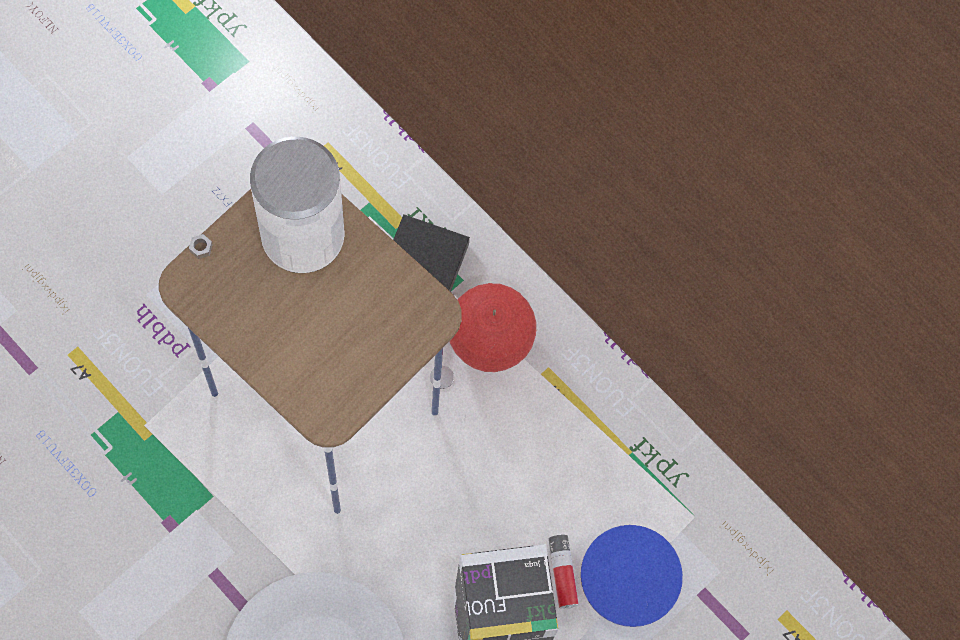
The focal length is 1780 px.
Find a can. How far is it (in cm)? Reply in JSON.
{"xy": [298, 204], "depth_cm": 129.7}
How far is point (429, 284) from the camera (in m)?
1.411
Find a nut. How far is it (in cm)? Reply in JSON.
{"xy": [198, 240], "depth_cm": 140.9}
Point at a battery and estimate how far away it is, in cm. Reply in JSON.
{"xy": [563, 571], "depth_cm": 162.1}
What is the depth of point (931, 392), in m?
2.502
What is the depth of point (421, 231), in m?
1.719
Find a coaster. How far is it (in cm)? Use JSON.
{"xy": [631, 575], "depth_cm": 163.6}
